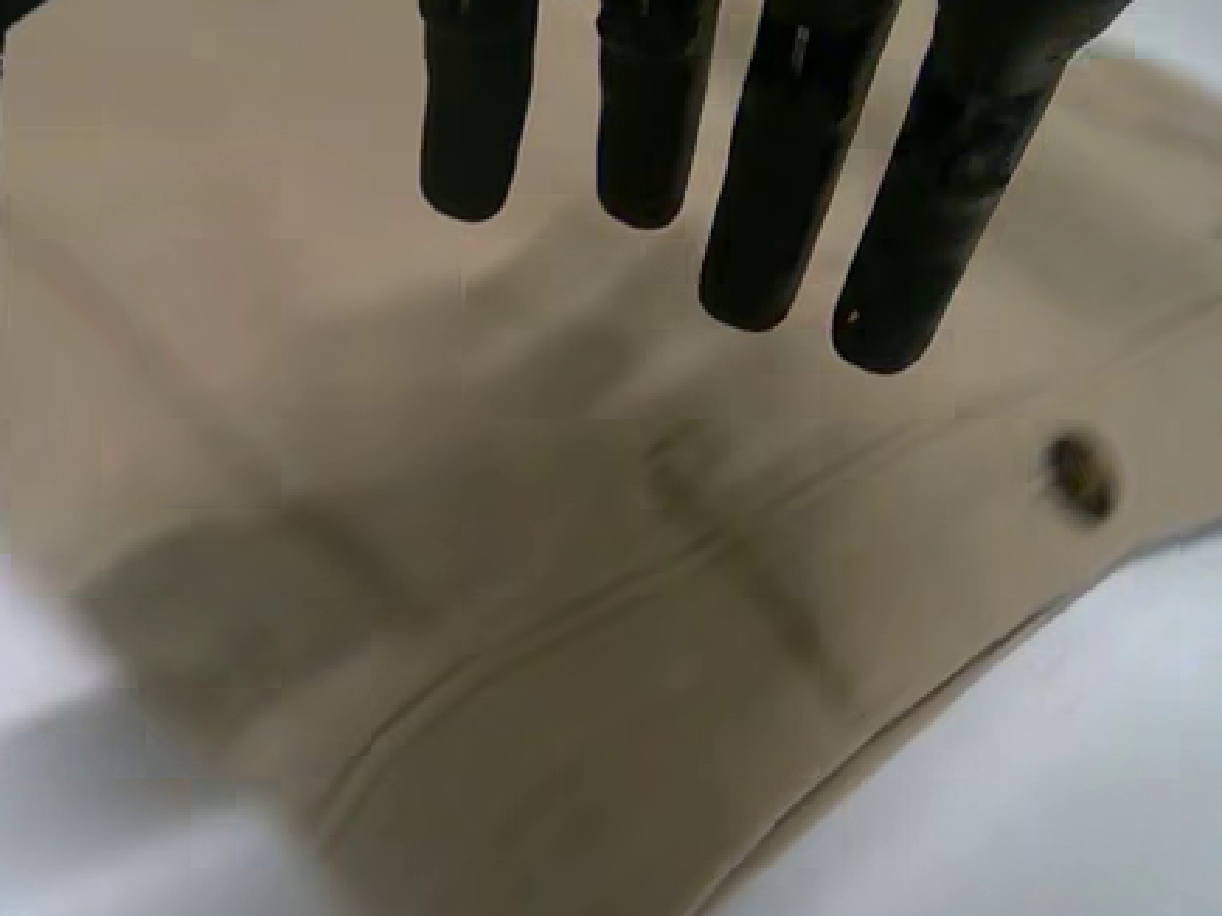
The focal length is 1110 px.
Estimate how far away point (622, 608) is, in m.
0.18
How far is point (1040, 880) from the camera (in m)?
0.17
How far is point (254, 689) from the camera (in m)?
0.16
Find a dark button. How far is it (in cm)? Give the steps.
Location: (1080, 473)
Endpoints: (1049, 441), (1115, 507)
Apparent size = √((1115 − 1049)² + (507 − 441)²) = 93 px
Actual size ≈ 1.9 cm
Depth = focal length × actual size / apparent size = 1110 × 1.9 / 93 = 22.7 cm
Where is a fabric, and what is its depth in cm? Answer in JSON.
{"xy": [490, 524], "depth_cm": 19.0}
